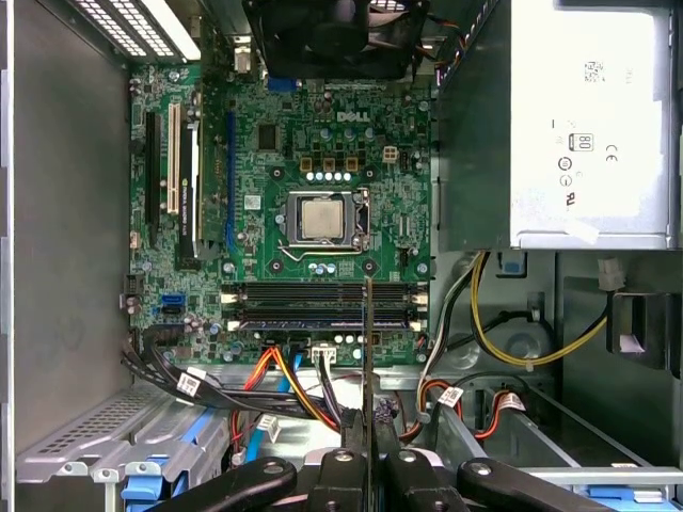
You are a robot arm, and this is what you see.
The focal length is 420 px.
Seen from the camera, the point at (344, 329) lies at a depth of 327 mm.
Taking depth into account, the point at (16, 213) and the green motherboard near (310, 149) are 202 mm apart.
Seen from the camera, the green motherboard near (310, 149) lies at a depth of 344 mm.
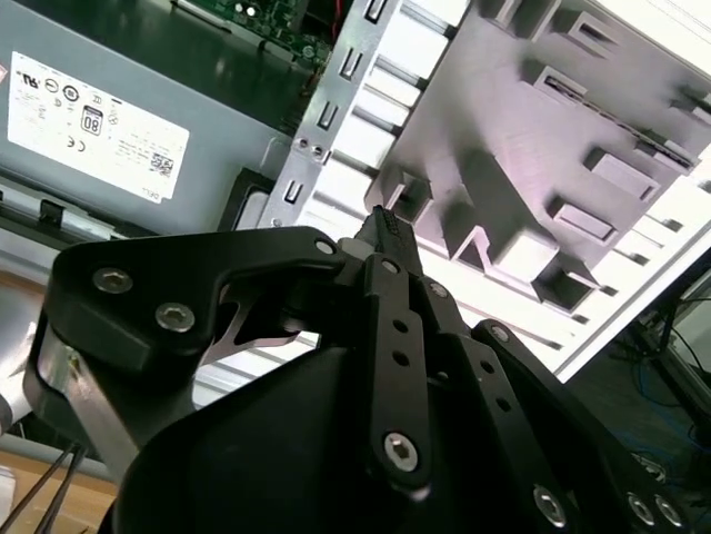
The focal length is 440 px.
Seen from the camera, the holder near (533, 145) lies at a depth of 345 mm.
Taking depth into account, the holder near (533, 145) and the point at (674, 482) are 2266 mm apart.
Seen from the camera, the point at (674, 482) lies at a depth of 1906 mm.
